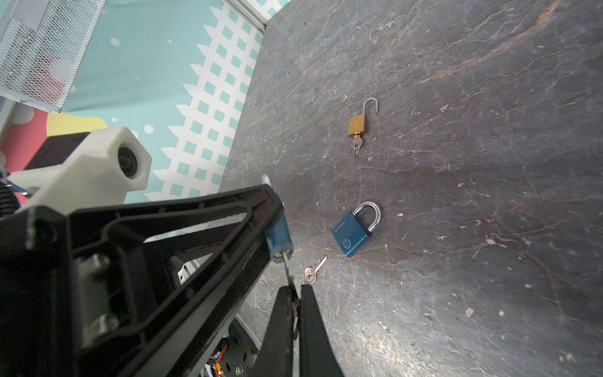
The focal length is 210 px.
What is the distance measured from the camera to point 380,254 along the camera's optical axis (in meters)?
0.227

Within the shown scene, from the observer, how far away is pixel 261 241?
0.089m

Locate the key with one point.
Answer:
(286, 265)

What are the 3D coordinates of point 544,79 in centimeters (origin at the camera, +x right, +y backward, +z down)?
(19.9, -16.9, -7.5)

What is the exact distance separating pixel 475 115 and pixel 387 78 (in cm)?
11.7

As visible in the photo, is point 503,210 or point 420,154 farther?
point 420,154

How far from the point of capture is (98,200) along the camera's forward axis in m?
0.121

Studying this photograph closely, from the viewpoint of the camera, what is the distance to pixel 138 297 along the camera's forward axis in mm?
76

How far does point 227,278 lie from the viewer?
7.7cm

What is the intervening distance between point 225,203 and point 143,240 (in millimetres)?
37

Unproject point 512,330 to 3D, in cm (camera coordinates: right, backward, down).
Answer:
(15.1, -14.8, 9.8)

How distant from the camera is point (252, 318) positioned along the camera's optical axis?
0.348 meters

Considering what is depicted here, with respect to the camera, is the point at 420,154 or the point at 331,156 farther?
the point at 331,156

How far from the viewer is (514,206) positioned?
16.3cm

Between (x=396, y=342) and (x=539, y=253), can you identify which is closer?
(x=539, y=253)

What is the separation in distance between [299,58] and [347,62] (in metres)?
0.154

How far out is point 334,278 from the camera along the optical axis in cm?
25.9

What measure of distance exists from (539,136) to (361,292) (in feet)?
0.653
